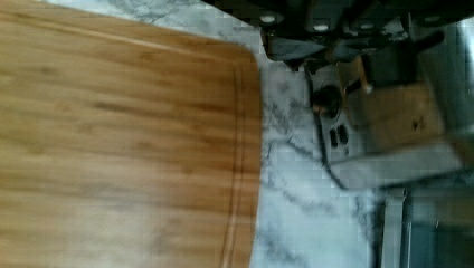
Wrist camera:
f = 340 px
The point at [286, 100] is 0 in above the counter.
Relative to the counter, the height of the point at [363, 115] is 4 in.
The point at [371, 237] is 0 in above the counter.
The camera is 13 in above the counter.
